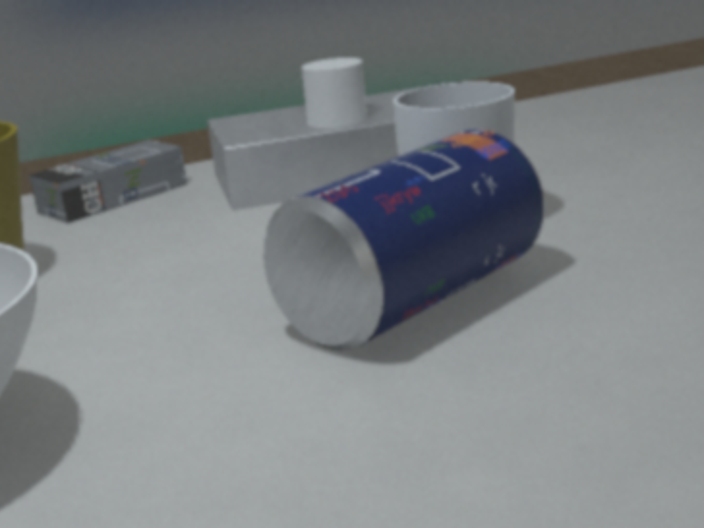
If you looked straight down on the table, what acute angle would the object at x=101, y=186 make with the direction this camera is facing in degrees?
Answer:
47 deg
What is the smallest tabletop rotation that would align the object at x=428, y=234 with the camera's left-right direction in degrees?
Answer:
48 deg
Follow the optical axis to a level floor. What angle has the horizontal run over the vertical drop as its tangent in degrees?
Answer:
70 deg
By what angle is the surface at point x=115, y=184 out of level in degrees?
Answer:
90 deg
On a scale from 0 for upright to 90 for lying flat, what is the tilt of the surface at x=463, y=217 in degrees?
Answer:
22 deg
